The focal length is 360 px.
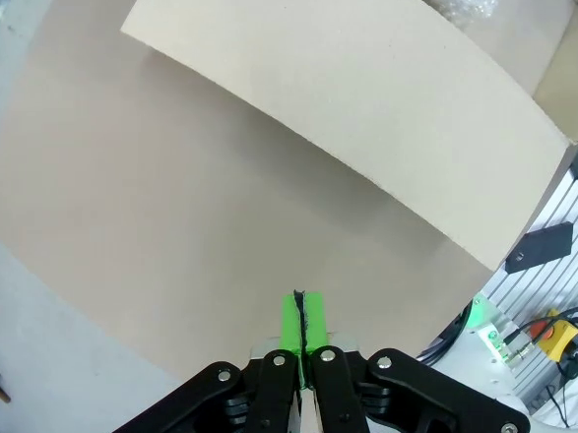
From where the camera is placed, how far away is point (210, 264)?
0.368 m

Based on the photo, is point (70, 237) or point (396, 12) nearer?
point (396, 12)

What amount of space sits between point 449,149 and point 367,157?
60mm

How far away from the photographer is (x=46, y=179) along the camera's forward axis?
13.52 inches

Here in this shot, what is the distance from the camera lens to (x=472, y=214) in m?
0.238

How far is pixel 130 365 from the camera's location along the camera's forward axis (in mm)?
442

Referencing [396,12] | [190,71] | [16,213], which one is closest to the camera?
[396,12]

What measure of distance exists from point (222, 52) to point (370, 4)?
10.3 cm

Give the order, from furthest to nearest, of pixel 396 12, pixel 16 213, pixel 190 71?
pixel 16 213, pixel 190 71, pixel 396 12

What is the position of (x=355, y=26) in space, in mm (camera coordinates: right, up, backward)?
(44, 123, -205)

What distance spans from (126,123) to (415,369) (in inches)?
13.24

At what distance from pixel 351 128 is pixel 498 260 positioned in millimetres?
159

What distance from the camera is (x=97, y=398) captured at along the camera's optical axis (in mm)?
488

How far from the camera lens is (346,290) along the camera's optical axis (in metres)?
0.376

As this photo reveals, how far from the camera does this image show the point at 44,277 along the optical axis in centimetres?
38.2

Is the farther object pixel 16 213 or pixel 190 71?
pixel 16 213

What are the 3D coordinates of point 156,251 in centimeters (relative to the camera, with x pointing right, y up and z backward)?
(-14.3, -3.8, -36.6)

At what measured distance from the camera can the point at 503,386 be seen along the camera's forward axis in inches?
16.29

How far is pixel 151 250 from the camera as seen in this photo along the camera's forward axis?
0.366 meters

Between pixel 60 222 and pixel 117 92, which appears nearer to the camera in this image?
pixel 117 92

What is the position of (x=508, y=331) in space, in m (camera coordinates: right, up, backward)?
(0.401, -0.208, -0.542)

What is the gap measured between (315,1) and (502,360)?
0.567 m

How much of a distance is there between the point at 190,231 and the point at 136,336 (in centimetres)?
16.5
